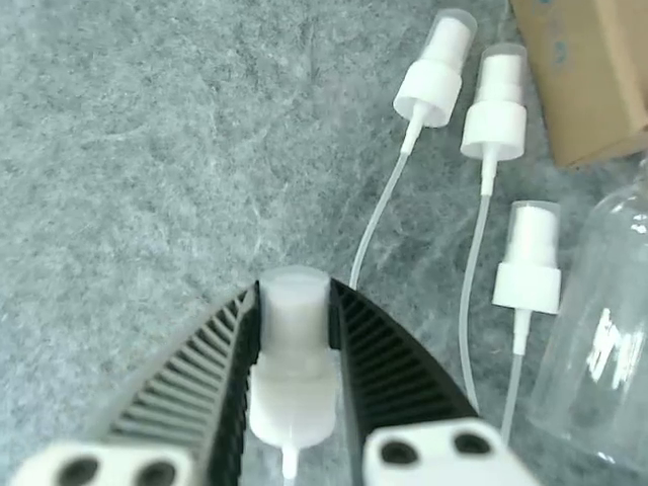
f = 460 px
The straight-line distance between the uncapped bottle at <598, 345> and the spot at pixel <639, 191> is 6.0 centimeters.
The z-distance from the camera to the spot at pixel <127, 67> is 19.3 centimeters.
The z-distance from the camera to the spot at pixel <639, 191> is 17.4 centimeters.
